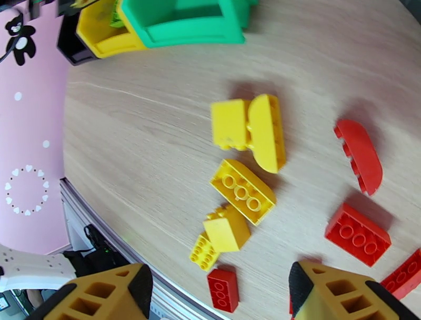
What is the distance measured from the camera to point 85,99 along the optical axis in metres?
0.370

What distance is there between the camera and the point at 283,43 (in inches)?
6.91

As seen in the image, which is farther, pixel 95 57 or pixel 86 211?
pixel 86 211

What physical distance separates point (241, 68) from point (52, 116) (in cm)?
55.6

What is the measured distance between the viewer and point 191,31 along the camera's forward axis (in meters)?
0.177

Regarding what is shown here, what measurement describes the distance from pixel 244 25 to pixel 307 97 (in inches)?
3.67

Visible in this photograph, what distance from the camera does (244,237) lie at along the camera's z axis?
226mm

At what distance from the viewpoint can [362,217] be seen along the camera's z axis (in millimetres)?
162

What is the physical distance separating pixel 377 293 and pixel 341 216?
0.415 ft

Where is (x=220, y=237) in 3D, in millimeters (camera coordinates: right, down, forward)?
(3, 73, 220)

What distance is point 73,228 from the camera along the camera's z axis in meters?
0.568

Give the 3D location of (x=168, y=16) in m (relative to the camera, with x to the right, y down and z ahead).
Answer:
(-0.059, -0.179, 0.212)

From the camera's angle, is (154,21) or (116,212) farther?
(116,212)

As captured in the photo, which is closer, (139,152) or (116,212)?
(139,152)

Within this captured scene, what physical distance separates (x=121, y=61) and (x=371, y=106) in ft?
1.101

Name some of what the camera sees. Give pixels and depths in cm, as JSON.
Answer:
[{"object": "yellow brick", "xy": [243, 193], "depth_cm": 21.3}]

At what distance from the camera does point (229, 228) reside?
8.36 inches

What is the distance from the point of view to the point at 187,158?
0.260m
